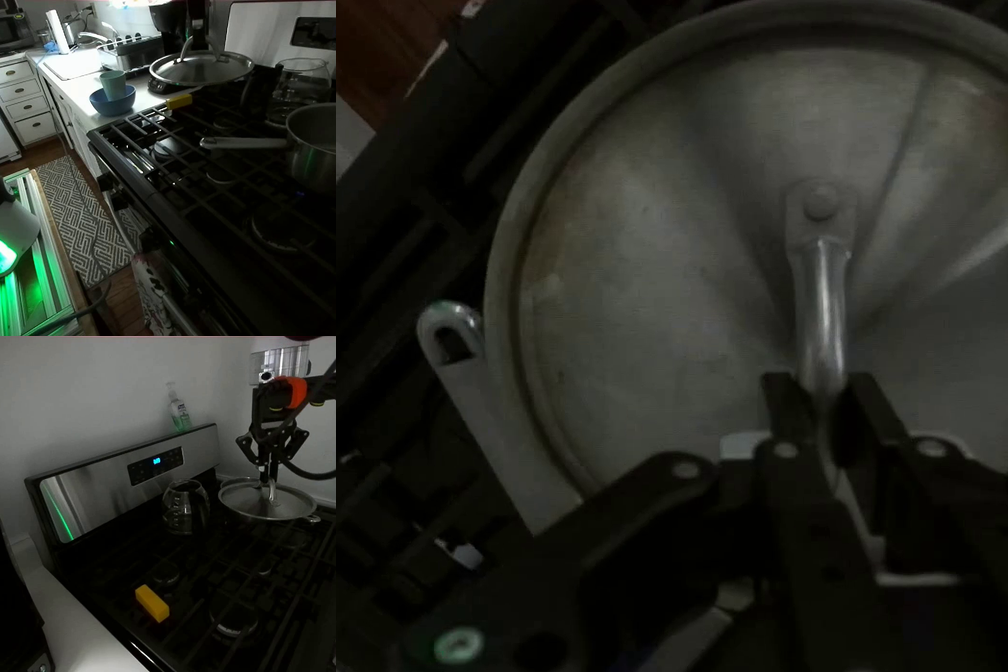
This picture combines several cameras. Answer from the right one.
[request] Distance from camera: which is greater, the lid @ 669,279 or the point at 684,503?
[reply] the lid @ 669,279
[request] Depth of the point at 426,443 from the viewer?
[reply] 0.481 m
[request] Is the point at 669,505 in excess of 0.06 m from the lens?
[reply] yes
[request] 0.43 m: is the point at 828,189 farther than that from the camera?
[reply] no
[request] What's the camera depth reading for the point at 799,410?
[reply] 0.147 m
